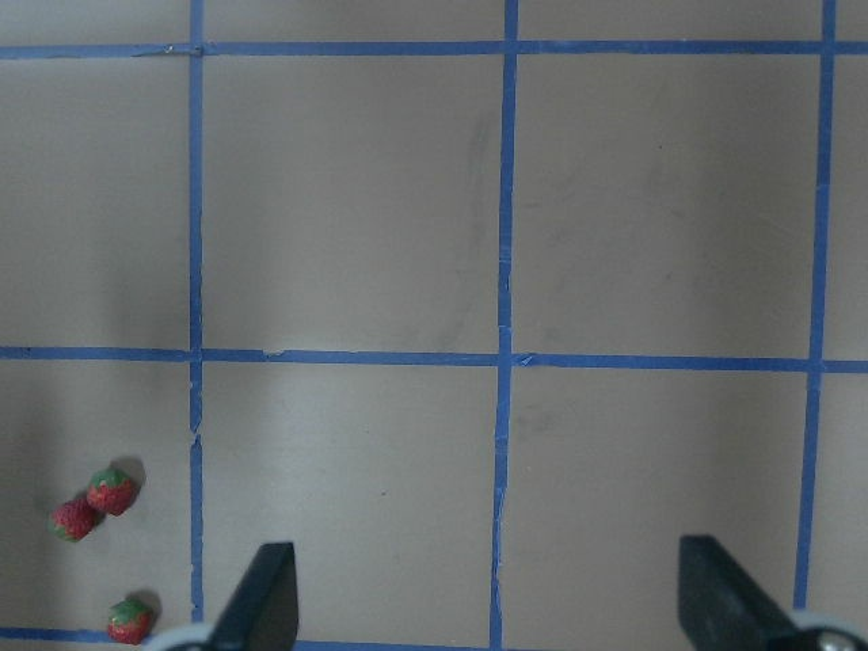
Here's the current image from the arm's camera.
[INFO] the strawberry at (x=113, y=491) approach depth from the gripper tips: 31 cm
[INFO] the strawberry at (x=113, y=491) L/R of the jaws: left
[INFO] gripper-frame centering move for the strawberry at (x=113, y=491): left 26 cm, down 10 cm
